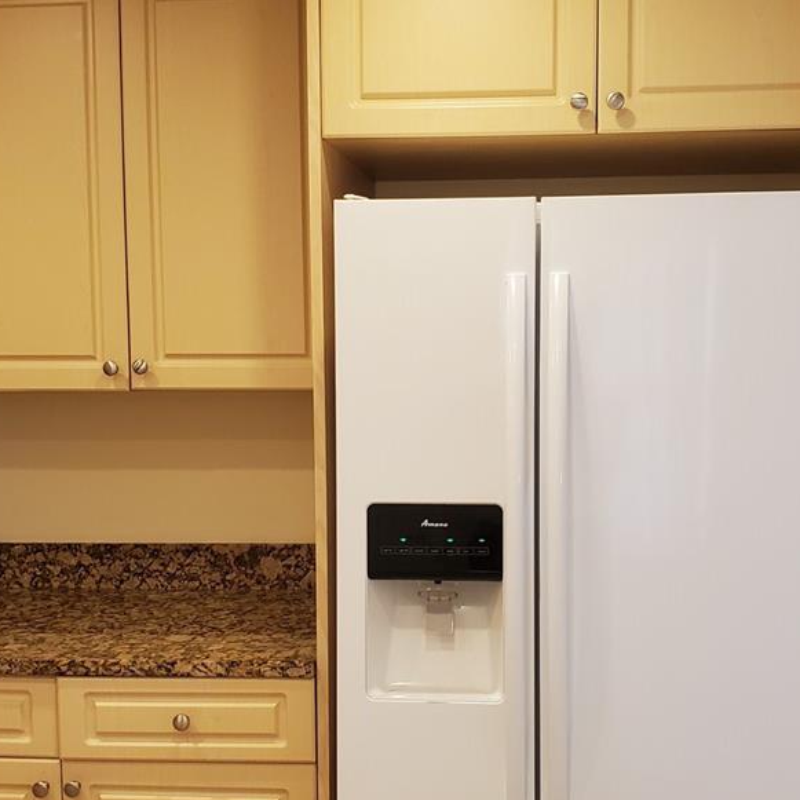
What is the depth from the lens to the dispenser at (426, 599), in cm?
204.8
